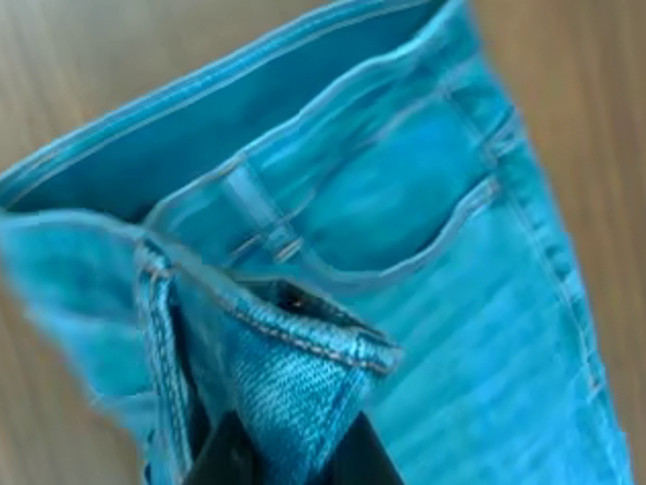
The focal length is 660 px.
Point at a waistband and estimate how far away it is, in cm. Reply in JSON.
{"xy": [62, 245], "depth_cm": 25.6}
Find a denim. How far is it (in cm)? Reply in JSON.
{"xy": [280, 245], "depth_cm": 29.1}
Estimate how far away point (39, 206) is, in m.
0.254
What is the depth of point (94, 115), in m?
0.255
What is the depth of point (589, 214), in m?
0.347
